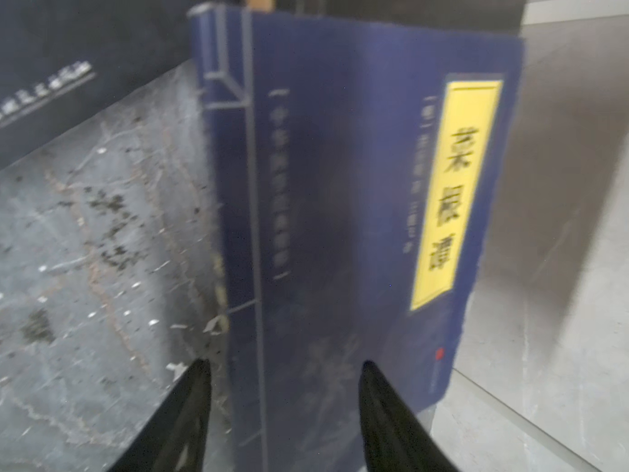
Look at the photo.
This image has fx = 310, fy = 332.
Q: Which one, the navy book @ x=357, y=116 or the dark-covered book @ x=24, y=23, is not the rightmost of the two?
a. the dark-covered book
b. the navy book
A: a
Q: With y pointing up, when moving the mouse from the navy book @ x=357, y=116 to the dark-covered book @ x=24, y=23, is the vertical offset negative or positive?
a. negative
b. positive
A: b
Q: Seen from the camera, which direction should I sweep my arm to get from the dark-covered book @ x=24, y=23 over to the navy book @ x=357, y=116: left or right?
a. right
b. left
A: a
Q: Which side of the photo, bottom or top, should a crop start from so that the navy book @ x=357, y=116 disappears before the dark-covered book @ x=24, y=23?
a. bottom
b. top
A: a
